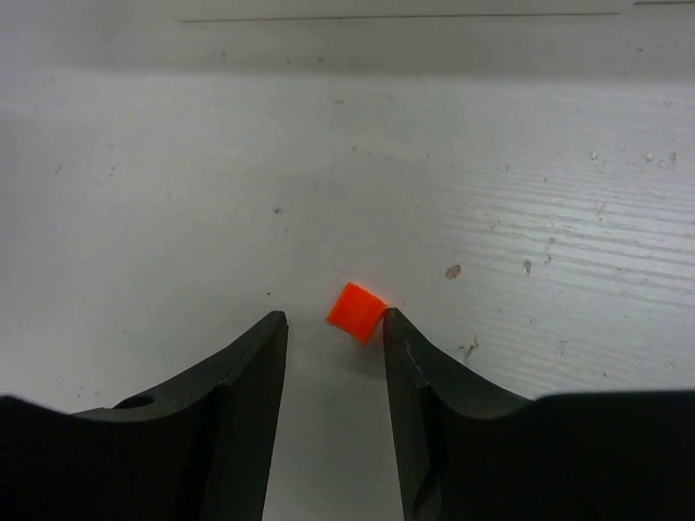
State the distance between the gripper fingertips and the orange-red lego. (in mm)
9

